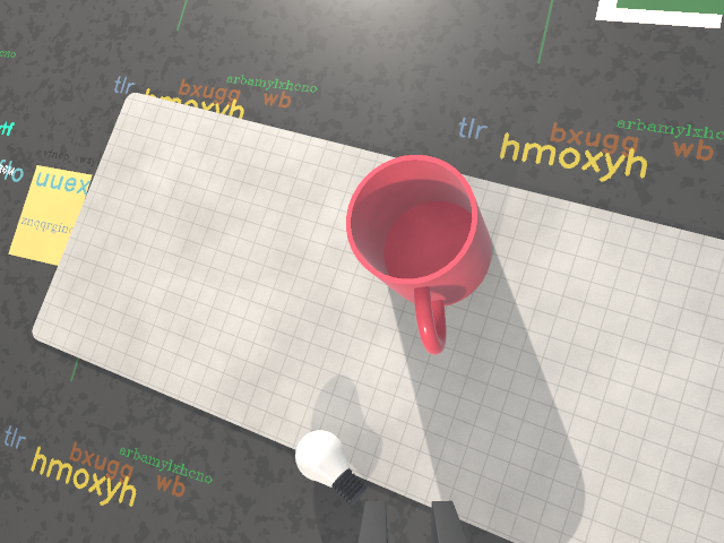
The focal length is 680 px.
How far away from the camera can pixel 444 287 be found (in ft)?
1.34

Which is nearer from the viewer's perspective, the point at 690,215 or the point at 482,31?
the point at 690,215

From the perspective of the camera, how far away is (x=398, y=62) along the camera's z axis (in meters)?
0.51

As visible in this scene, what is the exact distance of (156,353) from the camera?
0.52 m

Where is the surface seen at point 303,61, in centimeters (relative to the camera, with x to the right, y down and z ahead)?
(-4.6, -16.5, 53.6)

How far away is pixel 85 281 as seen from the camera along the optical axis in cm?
54.7

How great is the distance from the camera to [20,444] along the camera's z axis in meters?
0.54

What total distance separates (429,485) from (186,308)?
8.74 inches

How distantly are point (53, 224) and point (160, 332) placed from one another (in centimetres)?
14.4

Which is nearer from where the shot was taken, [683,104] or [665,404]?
[665,404]

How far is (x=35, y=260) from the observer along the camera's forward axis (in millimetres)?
568

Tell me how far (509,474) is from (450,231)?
16.3 cm

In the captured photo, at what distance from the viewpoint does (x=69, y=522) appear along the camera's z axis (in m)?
0.51

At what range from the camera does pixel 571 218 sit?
45.1 centimetres

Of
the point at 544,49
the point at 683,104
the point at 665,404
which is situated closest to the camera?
the point at 665,404

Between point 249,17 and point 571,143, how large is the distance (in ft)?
0.92

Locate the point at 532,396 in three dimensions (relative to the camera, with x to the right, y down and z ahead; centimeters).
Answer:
(10.9, 8.0, 43.5)
